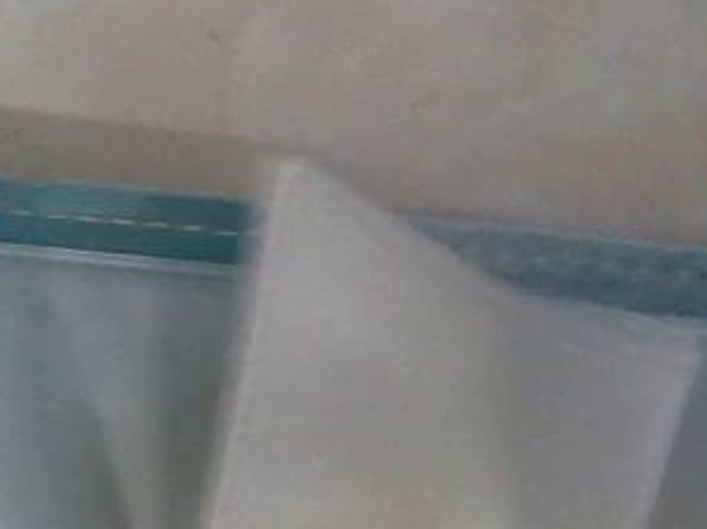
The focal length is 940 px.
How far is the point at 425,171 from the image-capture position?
85mm

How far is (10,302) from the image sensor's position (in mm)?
91

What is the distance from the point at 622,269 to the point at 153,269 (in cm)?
4.3

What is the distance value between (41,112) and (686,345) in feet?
0.21

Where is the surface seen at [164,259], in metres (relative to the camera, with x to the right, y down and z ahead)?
(-0.018, 0.000, 0.088)

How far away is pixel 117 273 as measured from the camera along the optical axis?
0.292ft

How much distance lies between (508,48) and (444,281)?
21 millimetres

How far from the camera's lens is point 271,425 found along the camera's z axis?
0.09 meters

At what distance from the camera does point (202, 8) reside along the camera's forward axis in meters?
0.09

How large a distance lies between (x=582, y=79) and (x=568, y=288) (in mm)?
18

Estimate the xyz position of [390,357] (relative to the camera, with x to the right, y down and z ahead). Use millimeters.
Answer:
(3, 8, 82)

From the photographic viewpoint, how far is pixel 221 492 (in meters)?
0.09

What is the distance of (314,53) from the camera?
0.280 feet

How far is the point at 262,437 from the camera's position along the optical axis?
0.09m

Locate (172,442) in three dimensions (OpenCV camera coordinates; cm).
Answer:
(-1.8, 1.7, 9.0)

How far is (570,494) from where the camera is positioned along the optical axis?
0.266ft

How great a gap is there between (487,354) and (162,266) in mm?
31

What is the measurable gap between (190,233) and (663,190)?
0.04 meters
